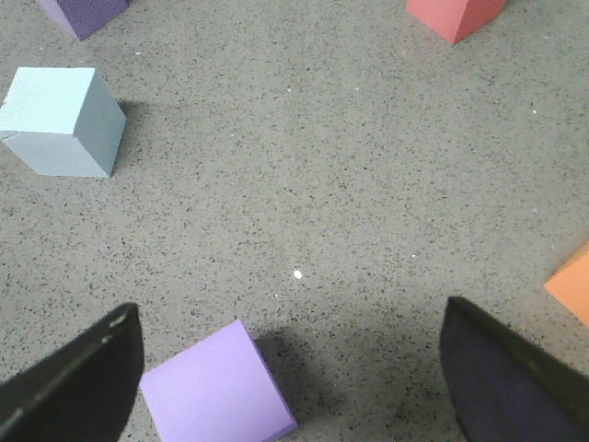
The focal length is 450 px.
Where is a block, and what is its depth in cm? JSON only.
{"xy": [62, 119], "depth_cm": 31.6}
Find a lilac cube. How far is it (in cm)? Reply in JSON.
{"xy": [80, 17], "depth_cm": 42.3}
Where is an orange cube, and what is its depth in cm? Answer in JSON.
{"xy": [567, 284], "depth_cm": 28.7}
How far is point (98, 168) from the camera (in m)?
0.353
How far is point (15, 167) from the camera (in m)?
0.375
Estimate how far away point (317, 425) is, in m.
0.277
